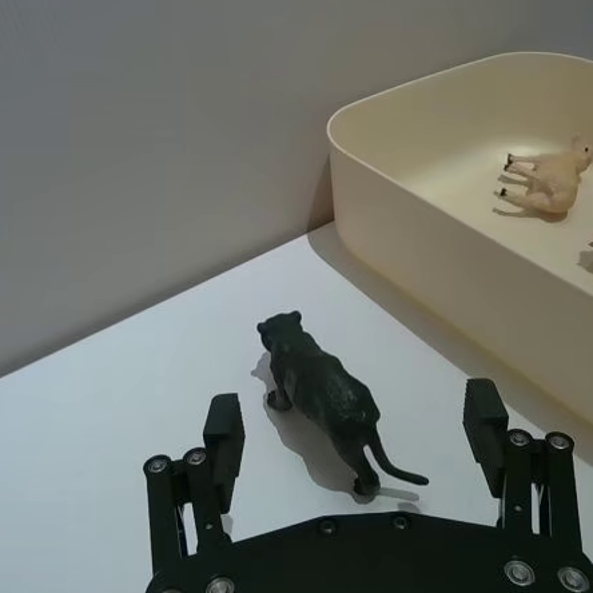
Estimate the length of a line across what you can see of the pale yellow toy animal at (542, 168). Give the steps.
Physical size ≈ 5.3 cm
Endpoints: (507, 157), (579, 181)
Apparent size = √((579 − 507)² + (181 − 157)²) = 76 px
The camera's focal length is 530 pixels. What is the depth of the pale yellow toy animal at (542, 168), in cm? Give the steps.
Depth = focal length × physical size ÷ apparent size = 530 × 5.3 ÷ 76 = 37.0 cm
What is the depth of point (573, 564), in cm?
10.8
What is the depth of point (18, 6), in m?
0.188
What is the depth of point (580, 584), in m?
0.104
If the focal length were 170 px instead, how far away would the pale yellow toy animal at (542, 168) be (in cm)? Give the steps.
Depth = focal length × physical size ÷ apparent size = 170 × 5.3 ÷ 76 = 11.9 cm
